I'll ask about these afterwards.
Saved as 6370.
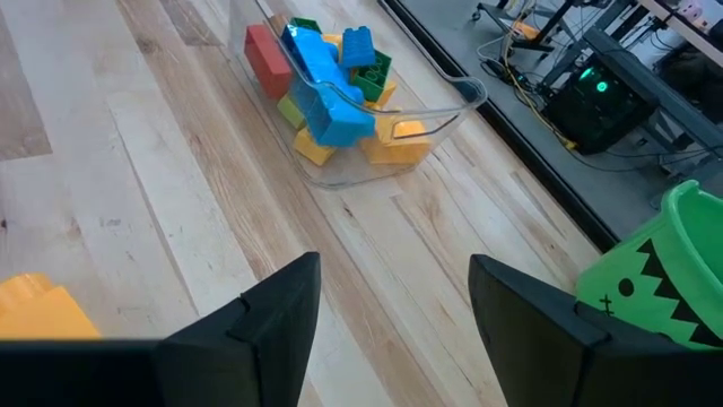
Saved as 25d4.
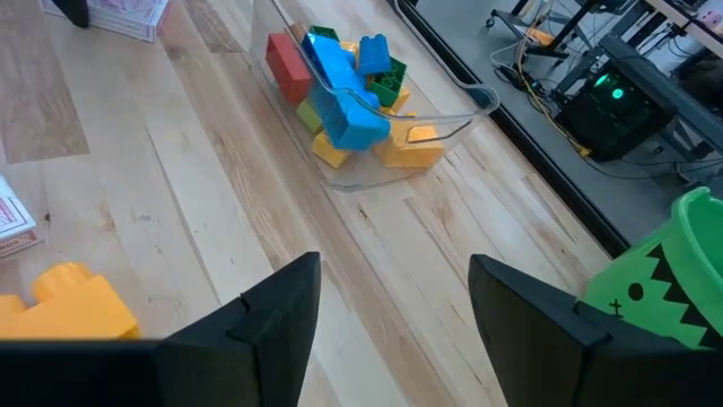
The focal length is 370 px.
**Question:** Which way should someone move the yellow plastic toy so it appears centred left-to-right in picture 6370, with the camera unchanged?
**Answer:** right

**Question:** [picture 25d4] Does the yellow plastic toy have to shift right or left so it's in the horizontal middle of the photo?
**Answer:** right

